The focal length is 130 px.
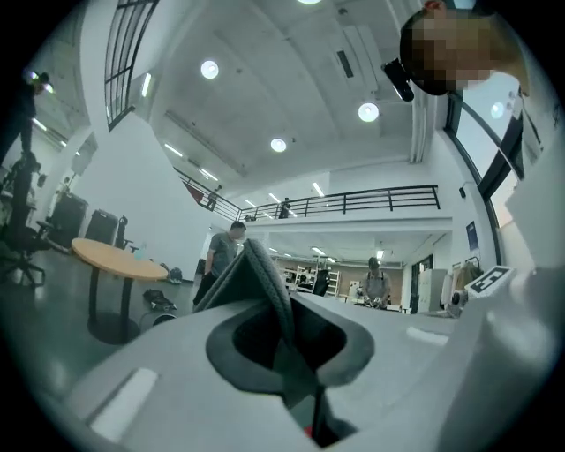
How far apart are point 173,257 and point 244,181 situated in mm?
4569

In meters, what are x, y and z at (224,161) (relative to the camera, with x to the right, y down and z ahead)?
(-2.635, -2.939, 5.341)

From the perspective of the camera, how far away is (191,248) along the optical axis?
10.527ft

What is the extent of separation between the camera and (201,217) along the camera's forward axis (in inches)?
138.49

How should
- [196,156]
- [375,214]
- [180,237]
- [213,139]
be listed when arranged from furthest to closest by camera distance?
[196,156] > [213,139] > [180,237] > [375,214]

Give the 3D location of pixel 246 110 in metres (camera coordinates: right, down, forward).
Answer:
(-1.177, -3.718, 3.396)

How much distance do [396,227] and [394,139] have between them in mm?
2930

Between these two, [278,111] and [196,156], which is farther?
[196,156]

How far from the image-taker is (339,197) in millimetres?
3617

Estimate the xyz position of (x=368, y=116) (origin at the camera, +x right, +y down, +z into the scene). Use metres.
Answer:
(1.963, -2.556, 2.232)

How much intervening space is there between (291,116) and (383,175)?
3.245 metres

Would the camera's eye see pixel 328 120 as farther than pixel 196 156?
No

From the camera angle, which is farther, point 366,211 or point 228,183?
point 228,183

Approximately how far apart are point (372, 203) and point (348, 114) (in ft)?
8.789

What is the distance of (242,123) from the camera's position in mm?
3801

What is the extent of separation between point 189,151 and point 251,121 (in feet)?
11.315

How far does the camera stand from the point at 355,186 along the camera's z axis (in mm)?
3474

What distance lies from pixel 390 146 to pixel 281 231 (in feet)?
14.005

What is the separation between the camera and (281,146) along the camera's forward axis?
12.307 feet

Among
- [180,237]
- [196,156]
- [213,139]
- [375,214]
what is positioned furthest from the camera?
[196,156]

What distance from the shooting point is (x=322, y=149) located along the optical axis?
4.228 m

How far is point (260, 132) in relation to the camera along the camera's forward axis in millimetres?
4094

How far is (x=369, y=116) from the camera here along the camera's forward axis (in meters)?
2.243
